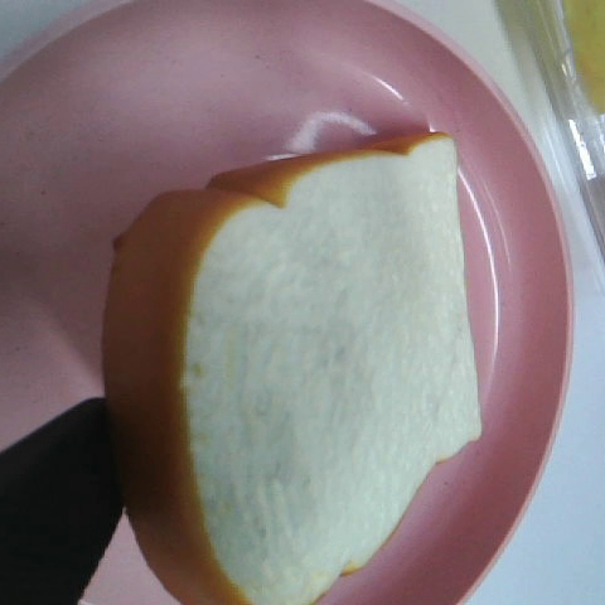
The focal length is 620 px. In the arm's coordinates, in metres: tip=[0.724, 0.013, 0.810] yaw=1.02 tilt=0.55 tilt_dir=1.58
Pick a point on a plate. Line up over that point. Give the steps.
Plate: at (138, 100)
Going straight down, the gripper lands at: (240, 356)
Offset right in the picture ≈ -0.030 m
Offset up in the picture ≈ 0.073 m
Picture right, in the arm's axes = (cos(yaw), sin(yaw)) = (cos(1.02), sin(1.02)) = (0.523, 0.852)
Picture up, in the arm's axes = (-sin(yaw), cos(yaw)) = (-0.852, 0.523)
Move = offset right × picture right + offset up × picture up = -0.030 × (0.523, 0.852) + 0.073 × (-0.852, 0.523) = (-0.078, 0.013) m
Target = tip + move = (0.724, 0.013) + (-0.078, 0.013) = (0.646, 0.026) m
Distance to move = √((-0.078)² + 0.013²) = 0.079 m
Lined up before moving (within 0.02 m)? 0.079 ≥ 0.02, so no
